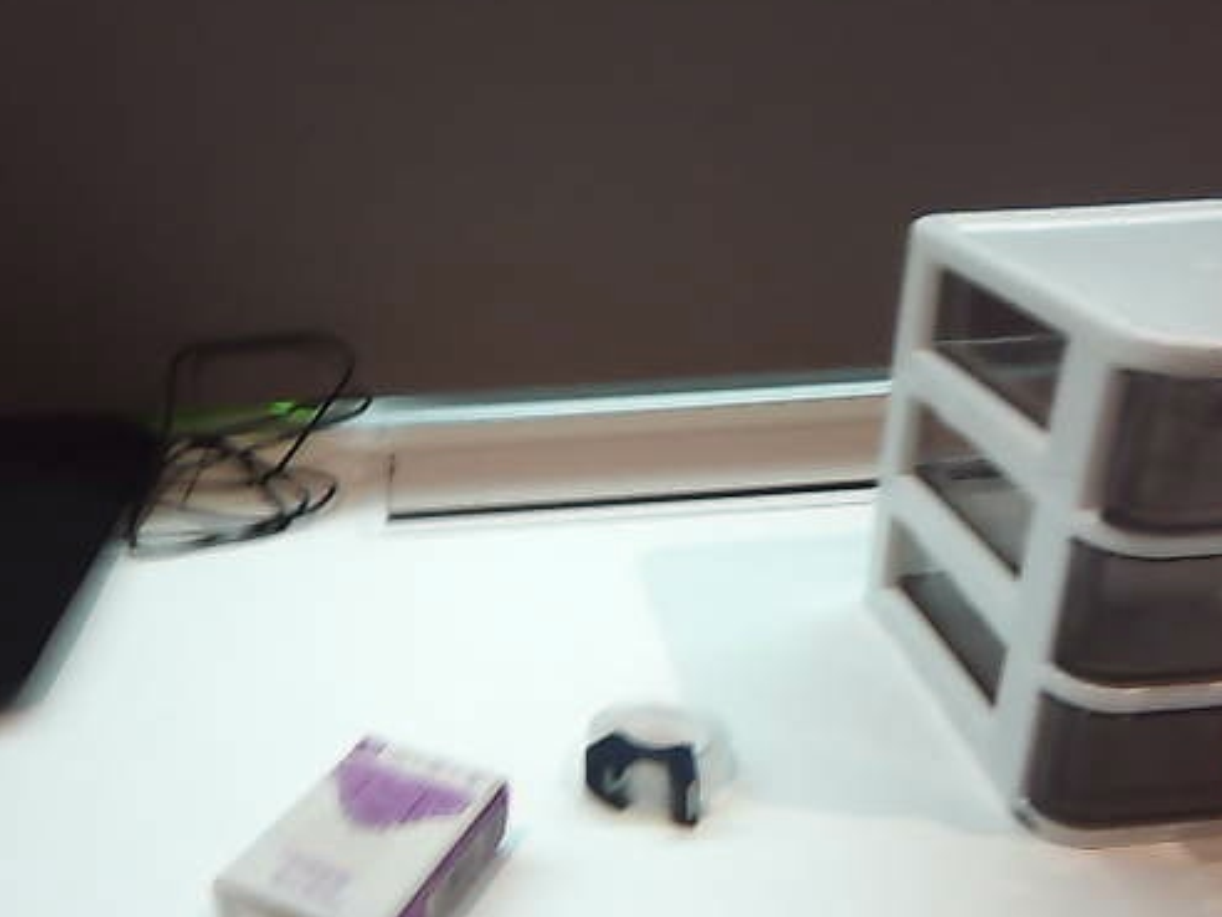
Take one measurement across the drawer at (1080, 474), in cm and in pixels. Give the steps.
Physical size ≈ 21.5 cm
Opposite edges: (1080, 209), (1080, 843)
Size in pixels = 843 - 209 = 634 px
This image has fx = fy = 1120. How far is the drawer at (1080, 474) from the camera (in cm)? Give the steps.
Distance from the camera = focal length × physical size / size in pixels = 1120 × 21.5 / 634 = 38.0 cm
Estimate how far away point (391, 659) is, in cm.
45.9
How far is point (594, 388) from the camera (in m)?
0.683
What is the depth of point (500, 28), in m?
0.581
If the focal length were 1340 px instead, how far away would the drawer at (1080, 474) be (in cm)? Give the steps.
Distance from the camera = focal length × physical size / size in pixels = 1340 × 21.5 / 634 = 45.4 cm
